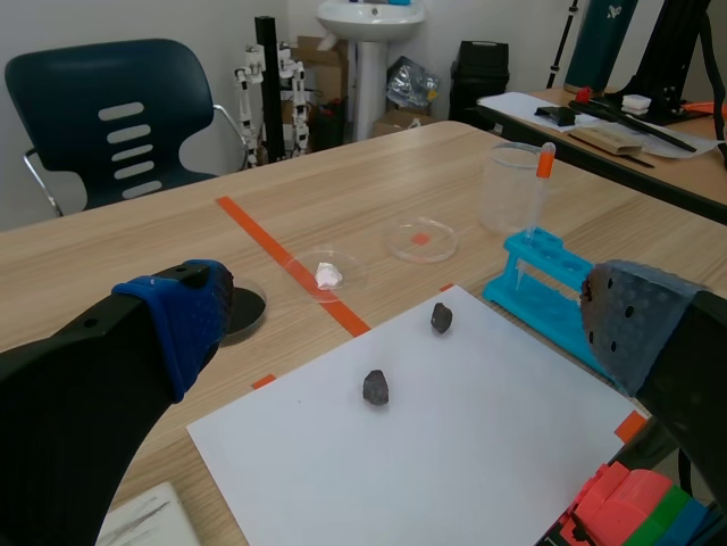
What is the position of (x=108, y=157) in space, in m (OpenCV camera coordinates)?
(-0.649, -0.310, 1.109)

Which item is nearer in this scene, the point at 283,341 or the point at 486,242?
the point at 283,341

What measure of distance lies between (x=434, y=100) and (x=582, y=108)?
1.37m

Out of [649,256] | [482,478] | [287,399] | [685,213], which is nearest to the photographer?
[482,478]

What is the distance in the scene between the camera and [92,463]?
0.07 meters

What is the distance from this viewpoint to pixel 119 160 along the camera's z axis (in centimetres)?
114.8

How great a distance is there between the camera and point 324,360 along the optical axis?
395mm

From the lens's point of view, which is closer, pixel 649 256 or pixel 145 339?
pixel 145 339

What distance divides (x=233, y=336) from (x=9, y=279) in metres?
0.27

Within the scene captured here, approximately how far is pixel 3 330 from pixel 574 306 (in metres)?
0.54

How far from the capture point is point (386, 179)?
69.4 cm

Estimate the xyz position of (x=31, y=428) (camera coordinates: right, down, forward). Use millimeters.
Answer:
(-46, 20, 61)

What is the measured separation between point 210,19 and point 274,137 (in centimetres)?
52.2

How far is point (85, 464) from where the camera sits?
0.07 meters

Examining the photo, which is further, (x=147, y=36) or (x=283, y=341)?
(x=147, y=36)

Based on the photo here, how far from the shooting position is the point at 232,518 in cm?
28.5

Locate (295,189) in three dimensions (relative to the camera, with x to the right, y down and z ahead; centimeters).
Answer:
(-10.5, -13.4, 65.5)

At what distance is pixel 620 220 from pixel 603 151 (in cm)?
32.4

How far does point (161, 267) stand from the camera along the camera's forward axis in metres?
0.49

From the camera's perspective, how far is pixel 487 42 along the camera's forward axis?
86.91 inches

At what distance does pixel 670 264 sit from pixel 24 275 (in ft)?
2.43

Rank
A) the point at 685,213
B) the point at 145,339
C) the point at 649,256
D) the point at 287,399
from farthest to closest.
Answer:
1. the point at 685,213
2. the point at 649,256
3. the point at 287,399
4. the point at 145,339

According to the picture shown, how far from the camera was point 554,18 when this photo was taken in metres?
2.12
